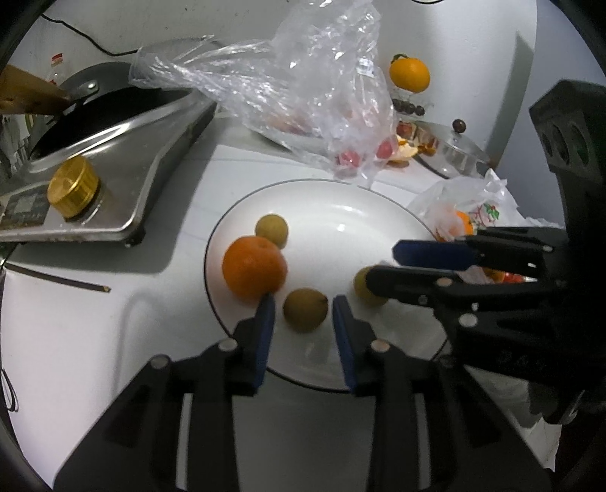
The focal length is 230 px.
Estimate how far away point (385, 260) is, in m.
0.182
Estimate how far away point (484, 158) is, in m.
0.318
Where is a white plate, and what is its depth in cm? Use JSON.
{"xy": [341, 228], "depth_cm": 20.2}
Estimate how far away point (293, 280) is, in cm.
15.9
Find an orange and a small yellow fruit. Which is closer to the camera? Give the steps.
Orange: pixel (253, 267), depth ≈ 12.0 cm
Small yellow fruit: pixel (272, 228), depth ≈ 16.1 cm
Compare the depths: 12.0 < 16.1
Closer: orange
